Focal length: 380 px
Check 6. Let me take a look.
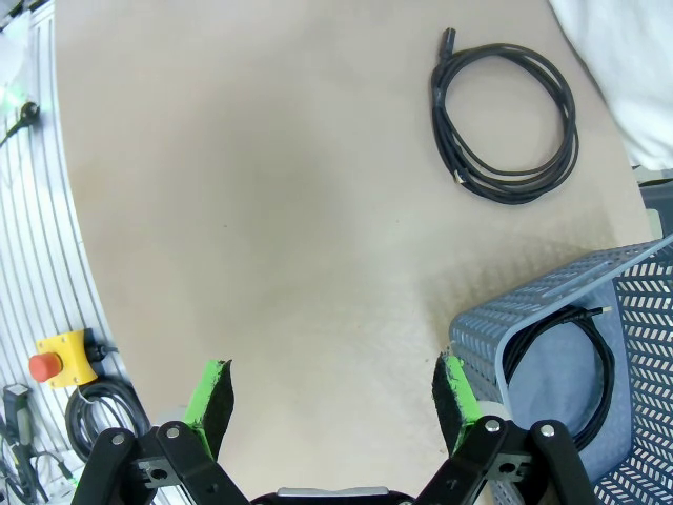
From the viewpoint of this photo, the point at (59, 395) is 46.3cm away.
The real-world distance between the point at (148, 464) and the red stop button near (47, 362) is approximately 44.8cm.
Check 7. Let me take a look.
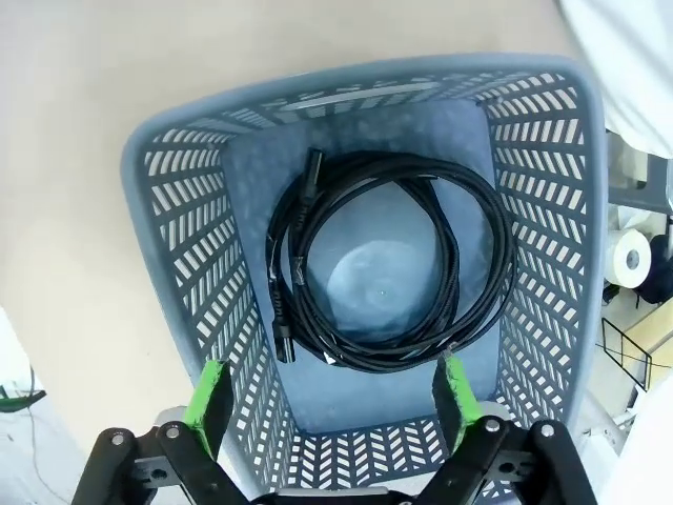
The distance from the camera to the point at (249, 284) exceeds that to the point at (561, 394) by 7.1cm.
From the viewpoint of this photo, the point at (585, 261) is 17.6cm away.
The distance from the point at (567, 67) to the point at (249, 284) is 25.3cm.
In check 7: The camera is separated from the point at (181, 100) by 25.0cm.
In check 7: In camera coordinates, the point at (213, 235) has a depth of 22.9cm.
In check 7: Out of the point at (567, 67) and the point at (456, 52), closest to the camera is the point at (567, 67).
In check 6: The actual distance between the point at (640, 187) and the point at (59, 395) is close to 86.5cm.
